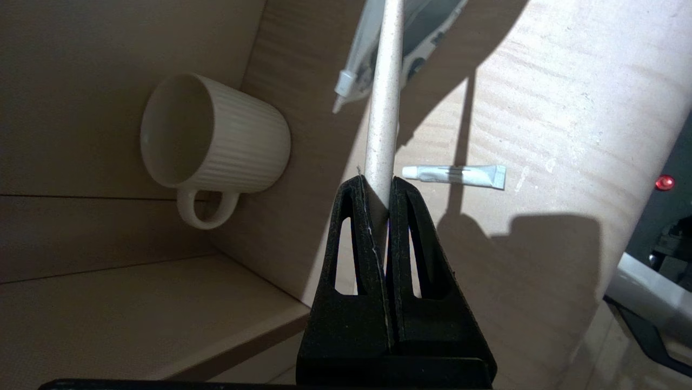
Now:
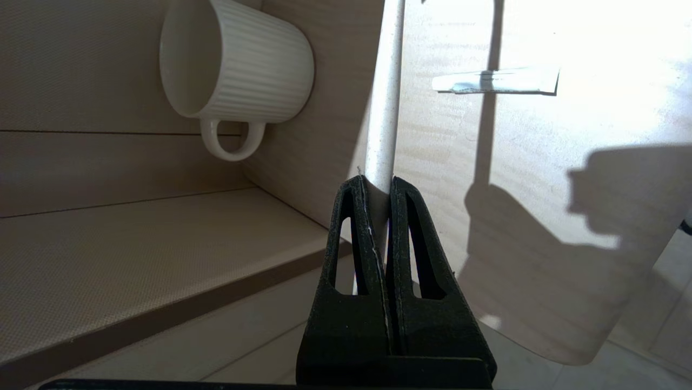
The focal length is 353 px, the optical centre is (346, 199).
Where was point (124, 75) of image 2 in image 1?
[102, 143]
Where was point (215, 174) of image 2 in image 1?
[181, 240]
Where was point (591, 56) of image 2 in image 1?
[530, 161]
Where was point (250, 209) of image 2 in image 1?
[219, 278]
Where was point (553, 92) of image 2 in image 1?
[502, 188]
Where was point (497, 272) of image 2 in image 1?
hidden
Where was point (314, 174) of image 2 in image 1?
[285, 244]
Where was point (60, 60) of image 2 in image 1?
[39, 128]
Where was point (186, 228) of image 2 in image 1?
[155, 300]
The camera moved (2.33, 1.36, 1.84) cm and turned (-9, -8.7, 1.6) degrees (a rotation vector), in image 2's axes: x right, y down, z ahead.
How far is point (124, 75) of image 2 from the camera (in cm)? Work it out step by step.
Match in image 1: (102, 143)
Lens distortion: small
With the camera's turn undone = (102, 143) rotated by (9, 8.7, -1.6) degrees = (165, 98)
Shift in x = 165 - 124 = 41 px
Pixels from centre = 165 - 346 = -181 px
Depth = (focal length × move right - pixels from centre × move ahead) / shift = (353 × 2.33 - (-181) × 1.84) / 41 = (822.49 - (-333.04)) / 41 = 1155.53 / 41 = 28.2 cm
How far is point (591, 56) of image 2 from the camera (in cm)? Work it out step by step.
Match in image 1: (530, 161)
Lens distortion: small
With the camera's turn undone = (530, 161) rotated by (9, 8.7, -1.6) degrees = (610, 90)
Shift in y = 90 - 56 = 34 px
Pixels from centre = 90 - 199 = -109 px
Depth = (focal length × move down - pixels from centre × move ahead) / shift = (353 × 1.36 - (-109) × 1.84) / 34 = (480.08 - (-200.56)) / 34 = 680.64 / 34 = 20.0 cm
